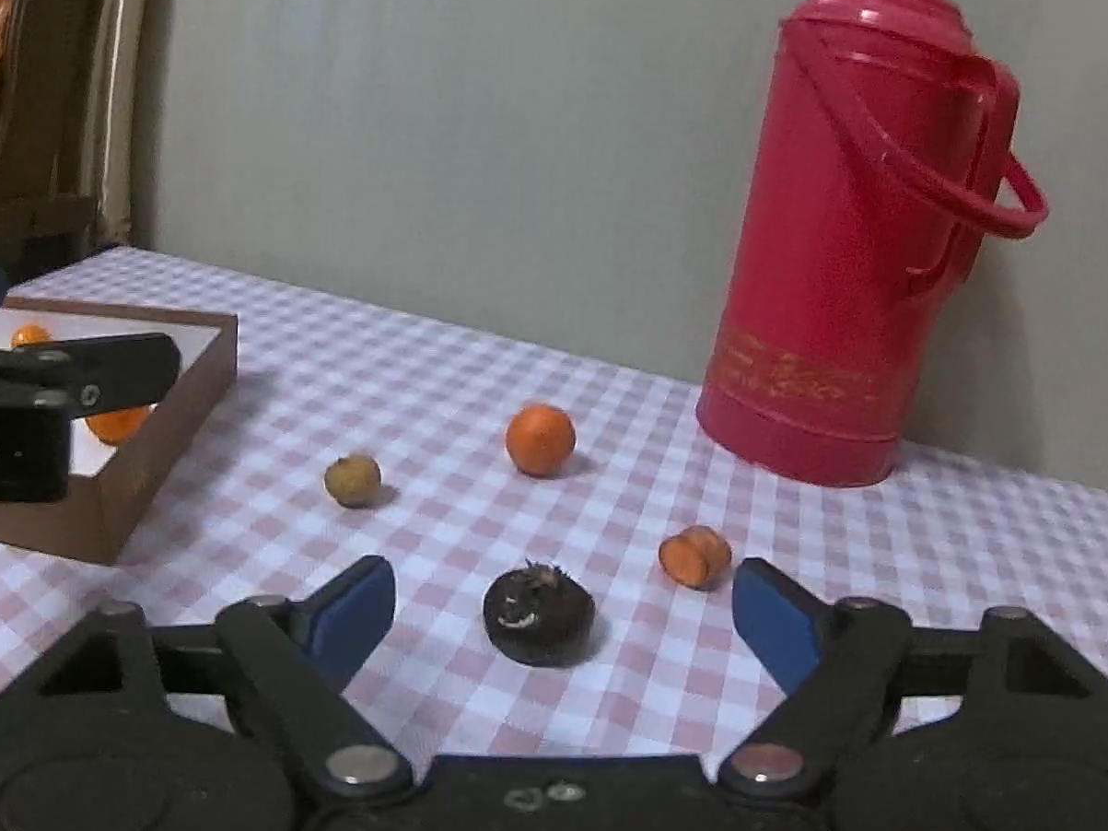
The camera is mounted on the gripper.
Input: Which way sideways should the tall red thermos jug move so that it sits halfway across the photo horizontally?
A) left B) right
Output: A
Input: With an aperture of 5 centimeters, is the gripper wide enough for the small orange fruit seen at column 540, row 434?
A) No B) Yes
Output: B
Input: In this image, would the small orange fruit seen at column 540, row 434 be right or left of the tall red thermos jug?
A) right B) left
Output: B
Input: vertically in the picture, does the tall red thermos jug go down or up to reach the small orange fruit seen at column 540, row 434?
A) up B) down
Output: B
